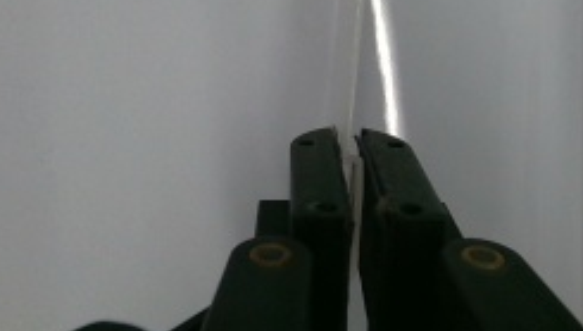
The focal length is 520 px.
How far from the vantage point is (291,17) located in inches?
4.96

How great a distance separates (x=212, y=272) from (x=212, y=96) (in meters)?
0.040

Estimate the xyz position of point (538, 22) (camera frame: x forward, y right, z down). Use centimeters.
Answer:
(13.5, 6.6, -3.8)

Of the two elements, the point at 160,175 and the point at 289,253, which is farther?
the point at 160,175

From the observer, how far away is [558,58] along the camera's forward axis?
13.4 centimetres

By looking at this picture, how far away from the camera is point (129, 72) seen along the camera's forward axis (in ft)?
0.392

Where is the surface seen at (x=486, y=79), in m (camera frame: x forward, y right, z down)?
(0.131, 0.050, -0.022)

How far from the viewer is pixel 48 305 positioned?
0.112m

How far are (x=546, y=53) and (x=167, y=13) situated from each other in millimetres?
98

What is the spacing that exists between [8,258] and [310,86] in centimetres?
7.7

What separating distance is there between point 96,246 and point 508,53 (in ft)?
0.364

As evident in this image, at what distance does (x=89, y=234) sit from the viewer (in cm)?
11.4

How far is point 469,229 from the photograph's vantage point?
0.412 ft

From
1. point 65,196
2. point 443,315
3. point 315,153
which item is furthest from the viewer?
point 65,196

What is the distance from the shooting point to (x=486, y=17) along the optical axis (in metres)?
0.133

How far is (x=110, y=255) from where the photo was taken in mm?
115

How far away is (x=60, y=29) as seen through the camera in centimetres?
11.9

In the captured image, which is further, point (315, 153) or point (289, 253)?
point (315, 153)

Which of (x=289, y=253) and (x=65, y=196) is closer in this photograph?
(x=289, y=253)

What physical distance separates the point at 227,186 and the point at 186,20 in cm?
4.1

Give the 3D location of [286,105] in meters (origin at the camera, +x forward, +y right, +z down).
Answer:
(0.123, -0.001, -0.014)

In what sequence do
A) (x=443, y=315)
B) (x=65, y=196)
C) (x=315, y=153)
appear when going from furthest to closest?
(x=65, y=196) → (x=315, y=153) → (x=443, y=315)
